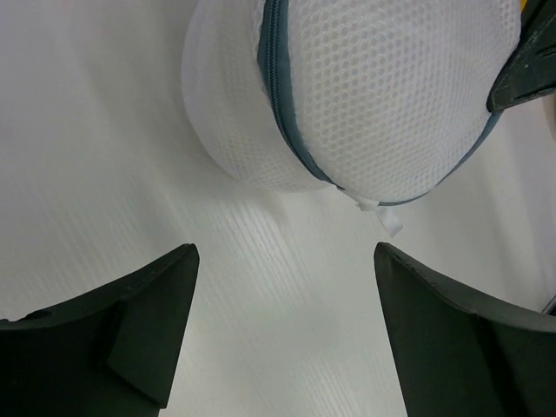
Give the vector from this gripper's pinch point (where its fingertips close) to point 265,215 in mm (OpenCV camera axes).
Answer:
(-14, -14, 112)

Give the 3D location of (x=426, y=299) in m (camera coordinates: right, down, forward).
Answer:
(0.040, 0.025, 0.093)

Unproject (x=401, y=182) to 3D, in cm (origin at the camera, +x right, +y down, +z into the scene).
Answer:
(6.2, -1.4, 17.7)

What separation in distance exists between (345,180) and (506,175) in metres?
0.366

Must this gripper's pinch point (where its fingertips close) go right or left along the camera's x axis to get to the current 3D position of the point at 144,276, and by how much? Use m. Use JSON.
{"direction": "left", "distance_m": 0.043}

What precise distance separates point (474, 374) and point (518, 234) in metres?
0.466

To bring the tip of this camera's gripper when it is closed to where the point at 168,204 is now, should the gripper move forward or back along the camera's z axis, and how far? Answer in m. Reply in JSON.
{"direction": "forward", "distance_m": 0.076}

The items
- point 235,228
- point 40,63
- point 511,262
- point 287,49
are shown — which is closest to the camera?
point 287,49

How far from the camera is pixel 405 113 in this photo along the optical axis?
156 mm

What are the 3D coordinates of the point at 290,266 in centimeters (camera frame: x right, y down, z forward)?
(0.7, 4.6, 27.3)

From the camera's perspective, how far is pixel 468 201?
15.36 inches

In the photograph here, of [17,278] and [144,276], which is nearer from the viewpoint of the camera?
[144,276]

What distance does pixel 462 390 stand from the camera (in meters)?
0.075

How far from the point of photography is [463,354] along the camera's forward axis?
0.074 m

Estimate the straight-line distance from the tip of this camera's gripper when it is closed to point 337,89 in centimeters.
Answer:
7.3

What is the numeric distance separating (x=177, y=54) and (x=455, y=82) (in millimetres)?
171

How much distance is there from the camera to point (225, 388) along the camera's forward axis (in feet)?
0.814

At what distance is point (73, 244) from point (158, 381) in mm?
130

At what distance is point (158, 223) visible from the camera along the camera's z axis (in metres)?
0.222

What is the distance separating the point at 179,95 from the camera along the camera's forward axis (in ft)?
0.742

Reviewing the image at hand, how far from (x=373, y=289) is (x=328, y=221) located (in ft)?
0.278

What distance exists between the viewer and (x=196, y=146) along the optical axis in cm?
23.3

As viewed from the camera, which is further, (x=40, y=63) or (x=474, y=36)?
(x=40, y=63)

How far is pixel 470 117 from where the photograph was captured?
18.6cm

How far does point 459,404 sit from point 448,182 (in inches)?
13.16

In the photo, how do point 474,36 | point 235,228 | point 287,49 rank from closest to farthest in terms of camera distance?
point 287,49
point 474,36
point 235,228

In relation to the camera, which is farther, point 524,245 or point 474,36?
point 524,245
